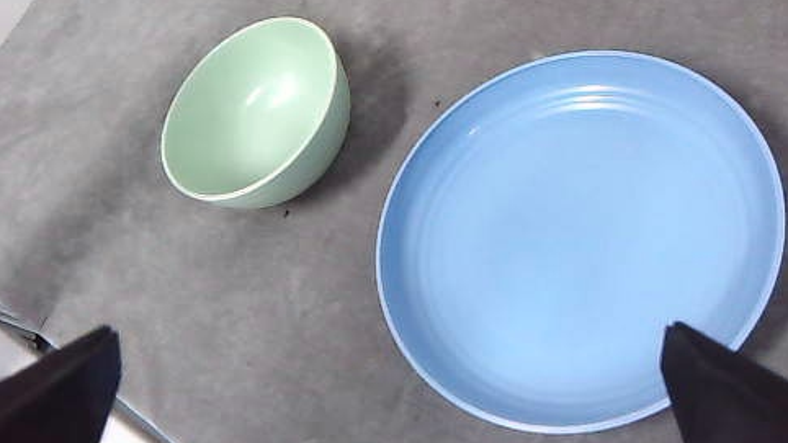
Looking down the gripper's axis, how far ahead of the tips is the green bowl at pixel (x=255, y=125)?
approximately 0.408 meters
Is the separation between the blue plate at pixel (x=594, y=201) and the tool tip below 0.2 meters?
nope
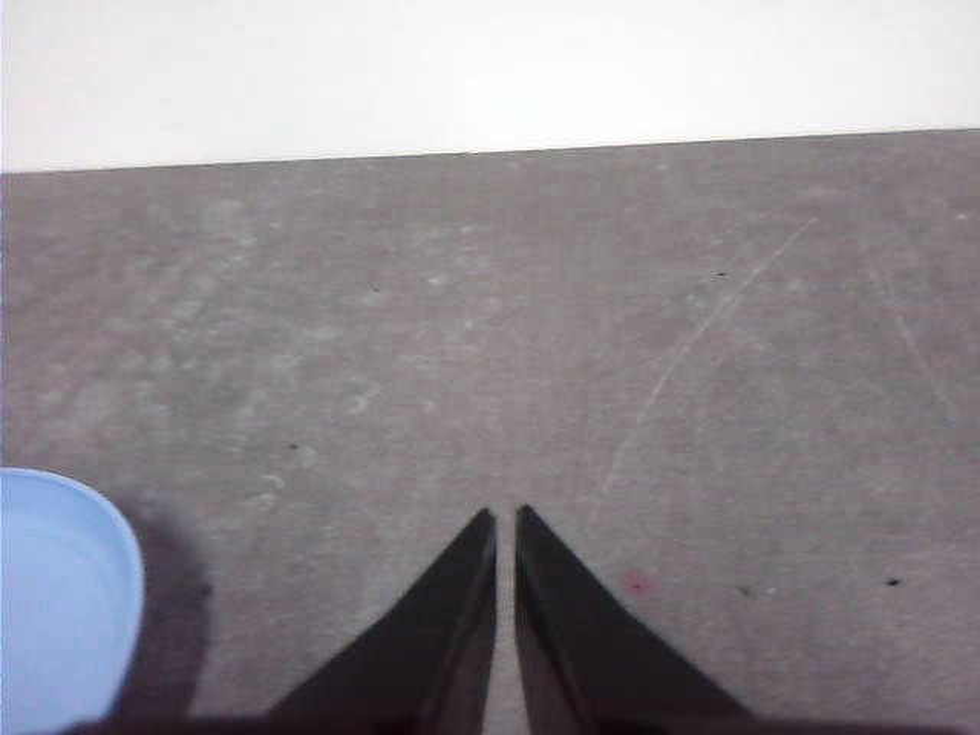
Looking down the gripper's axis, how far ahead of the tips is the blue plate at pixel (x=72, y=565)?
approximately 0.110 meters
